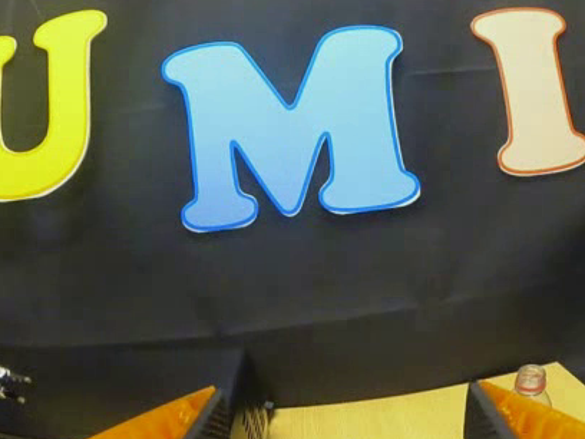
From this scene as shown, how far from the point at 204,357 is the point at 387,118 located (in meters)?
0.427

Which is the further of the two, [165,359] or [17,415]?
[165,359]

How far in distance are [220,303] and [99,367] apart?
0.201 meters

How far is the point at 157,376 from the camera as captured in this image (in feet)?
1.718

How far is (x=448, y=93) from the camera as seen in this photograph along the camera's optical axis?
55.7 cm

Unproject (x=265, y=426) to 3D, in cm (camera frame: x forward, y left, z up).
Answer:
(60.5, 4.5, -34.2)

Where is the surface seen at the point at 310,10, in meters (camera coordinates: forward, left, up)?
(0.547, -0.018, 0.312)

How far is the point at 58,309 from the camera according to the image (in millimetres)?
634

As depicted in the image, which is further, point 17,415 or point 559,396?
point 559,396

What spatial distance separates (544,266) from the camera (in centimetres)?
59.1

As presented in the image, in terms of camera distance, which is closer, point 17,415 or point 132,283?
point 17,415

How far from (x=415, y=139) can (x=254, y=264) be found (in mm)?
284

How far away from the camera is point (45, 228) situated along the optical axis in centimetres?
60.9

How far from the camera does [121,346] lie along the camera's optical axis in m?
0.644

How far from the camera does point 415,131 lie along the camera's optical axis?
568 millimetres

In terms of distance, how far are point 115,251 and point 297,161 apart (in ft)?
0.965

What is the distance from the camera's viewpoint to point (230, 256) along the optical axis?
61.2cm

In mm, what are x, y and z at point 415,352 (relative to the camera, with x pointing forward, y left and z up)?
(637, -179, -226)

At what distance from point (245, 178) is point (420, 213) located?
23.6cm

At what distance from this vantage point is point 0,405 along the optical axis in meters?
0.445

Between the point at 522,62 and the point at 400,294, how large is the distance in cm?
40.8
